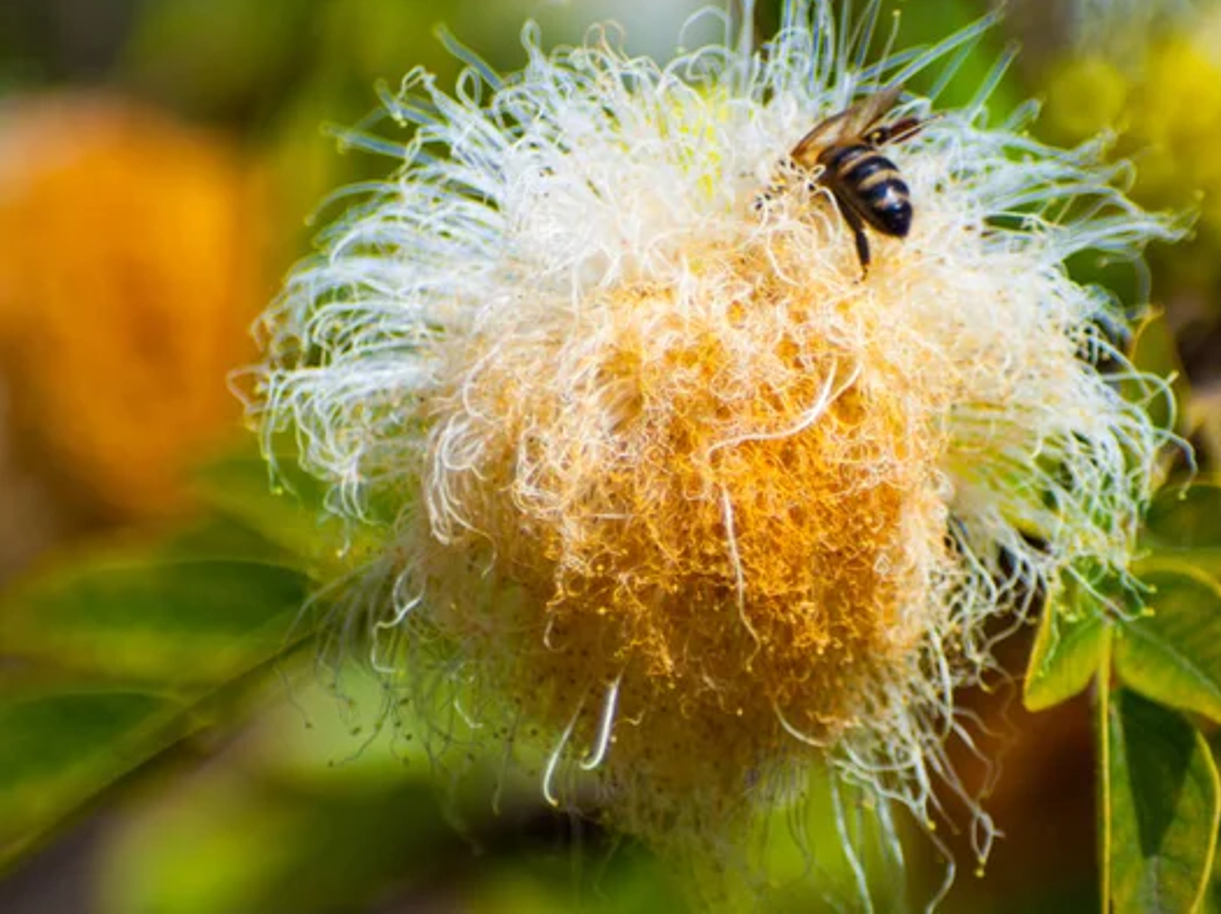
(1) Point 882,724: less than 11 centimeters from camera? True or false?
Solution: false
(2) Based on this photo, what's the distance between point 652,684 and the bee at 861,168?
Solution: 4.0 centimeters
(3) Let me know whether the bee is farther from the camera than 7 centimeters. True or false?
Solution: true
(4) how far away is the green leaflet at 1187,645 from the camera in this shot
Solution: 16.4 centimeters
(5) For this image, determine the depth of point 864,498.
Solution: 16.2 centimeters
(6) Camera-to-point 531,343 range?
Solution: 16.7 centimeters
